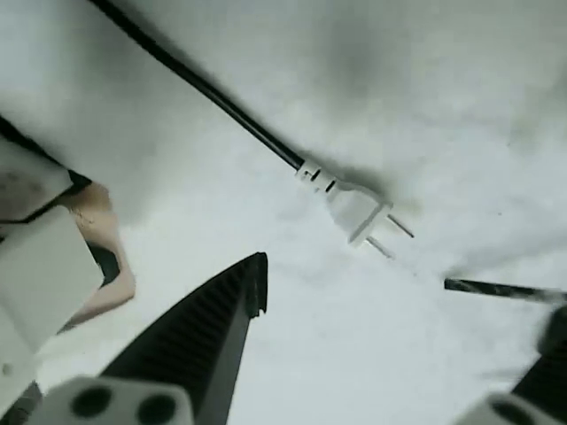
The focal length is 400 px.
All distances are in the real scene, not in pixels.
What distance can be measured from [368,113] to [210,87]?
0.203 ft

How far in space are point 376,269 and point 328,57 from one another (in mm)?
98

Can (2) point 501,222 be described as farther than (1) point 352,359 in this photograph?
No

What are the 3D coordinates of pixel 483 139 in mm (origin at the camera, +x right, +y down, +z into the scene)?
(79, -26, 156)

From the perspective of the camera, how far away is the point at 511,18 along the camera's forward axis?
0.136m

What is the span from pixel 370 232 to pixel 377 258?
0.018 meters

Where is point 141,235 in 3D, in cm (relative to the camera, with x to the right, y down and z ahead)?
(-6.6, 1.4, 19.4)

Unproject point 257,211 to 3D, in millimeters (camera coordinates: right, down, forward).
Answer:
(-10, 2, 181)

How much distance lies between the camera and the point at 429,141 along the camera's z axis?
159 millimetres

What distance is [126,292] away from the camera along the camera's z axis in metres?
0.212

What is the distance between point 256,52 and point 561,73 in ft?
0.358

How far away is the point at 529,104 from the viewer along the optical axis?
14.9 centimetres

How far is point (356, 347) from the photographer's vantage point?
21.3cm

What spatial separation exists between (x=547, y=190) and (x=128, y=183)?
0.178 m

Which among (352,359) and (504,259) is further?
(352,359)

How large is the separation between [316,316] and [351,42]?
13.1cm

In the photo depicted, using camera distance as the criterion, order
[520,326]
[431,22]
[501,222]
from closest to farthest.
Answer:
[431,22] < [501,222] < [520,326]

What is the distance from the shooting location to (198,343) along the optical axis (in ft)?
0.306

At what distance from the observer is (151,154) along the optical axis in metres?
0.173

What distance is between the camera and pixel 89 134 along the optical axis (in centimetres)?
17.2

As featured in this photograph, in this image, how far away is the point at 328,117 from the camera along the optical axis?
158mm

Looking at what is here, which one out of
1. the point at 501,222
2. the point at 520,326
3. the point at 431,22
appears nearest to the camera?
the point at 431,22

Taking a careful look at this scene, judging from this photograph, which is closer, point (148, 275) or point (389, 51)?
point (389, 51)
